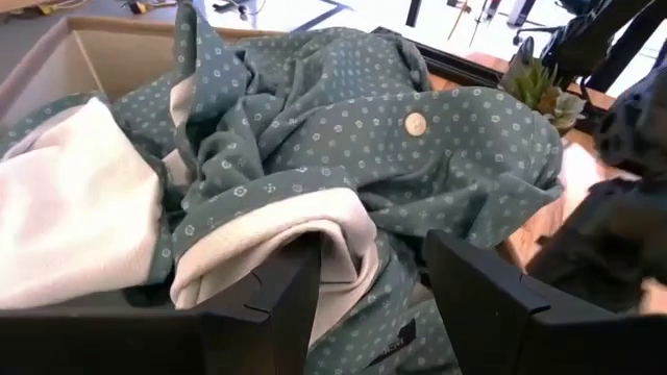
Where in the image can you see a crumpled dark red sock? can't see any crumpled dark red sock
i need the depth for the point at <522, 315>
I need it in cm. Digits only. 5.8
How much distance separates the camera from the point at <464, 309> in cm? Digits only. 7.8
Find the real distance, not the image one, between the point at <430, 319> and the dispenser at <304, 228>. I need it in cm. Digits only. not in this picture
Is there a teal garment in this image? yep
